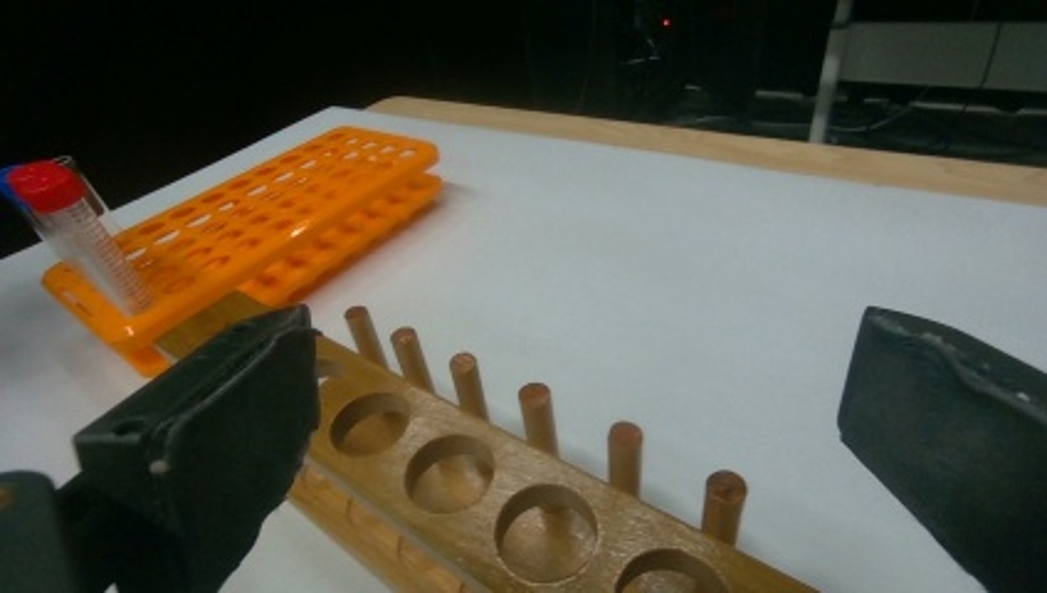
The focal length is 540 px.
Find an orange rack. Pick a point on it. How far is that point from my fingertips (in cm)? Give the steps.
Where the fingertips would meet: at (564, 337), depth: about 11.2 cm
Orange rack: at (260, 238), depth: about 33.0 cm
Ahead = object depth - fingertip depth = 33.0 - 11.2 = 21.8 cm
Right of the fingertips: about -17.0 cm
Down from the fingertips: about -4.5 cm
Distance = sqrt(ahead^2 + right^2 + down^2) = sqrt(21.8^2 + (-17.0)^2 + (-4.5)^2) = 28.0 cm
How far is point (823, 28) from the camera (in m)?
1.802
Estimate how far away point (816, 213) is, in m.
0.347
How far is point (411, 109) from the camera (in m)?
0.662
